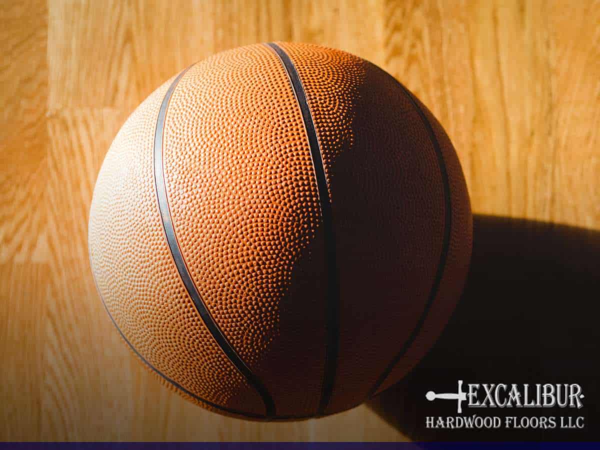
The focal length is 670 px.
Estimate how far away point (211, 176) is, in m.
0.409
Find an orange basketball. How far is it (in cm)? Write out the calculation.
Pixel: (281, 231)
Edge pixels: (107, 306), (455, 153)
Apparent span = sqrt((455 - 107)**2 + (306 - 153)**2) = 380 px
Physical span ~ 23.8 cm
Depth = focal length * physical span / apparent span = 670 * 23.8 / 380 = 42.0 cm
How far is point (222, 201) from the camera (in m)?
0.406
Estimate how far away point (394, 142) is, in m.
0.431
